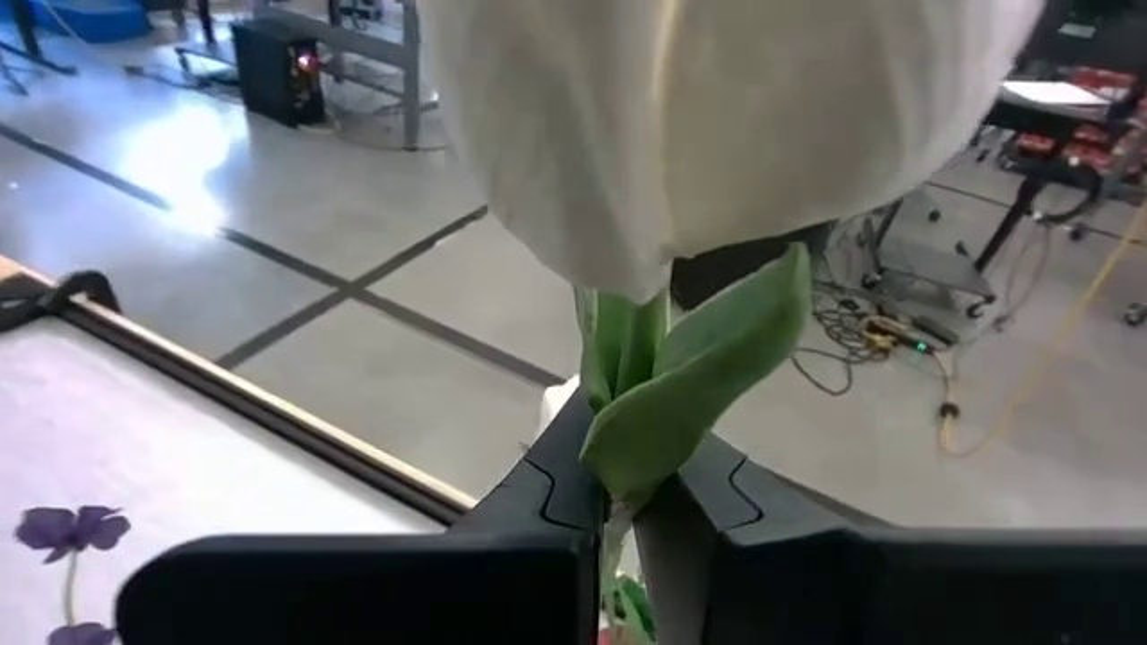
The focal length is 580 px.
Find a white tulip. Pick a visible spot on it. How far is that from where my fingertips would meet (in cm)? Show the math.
Where the fingertips would meet: pixel (627, 417), depth: about 10.9 cm
White tulip: pixel (678, 128), depth: about 6.9 cm
Ahead = object depth - fingertip depth = 6.9 - 10.9 = -4.0 cm
Right of the fingertips: about 0.2 cm
Down from the fingertips: about -4.1 cm
Straight-line distance = sqrt(ahead^2 + right^2 + down^2) = sqrt((-4.0)^2 + 0.2^2 + (-4.1)^2) = 5.7 cm
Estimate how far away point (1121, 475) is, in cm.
204.6
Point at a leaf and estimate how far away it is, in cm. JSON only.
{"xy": [726, 346], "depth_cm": 7.5}
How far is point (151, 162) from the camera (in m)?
2.855
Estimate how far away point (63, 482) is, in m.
0.536
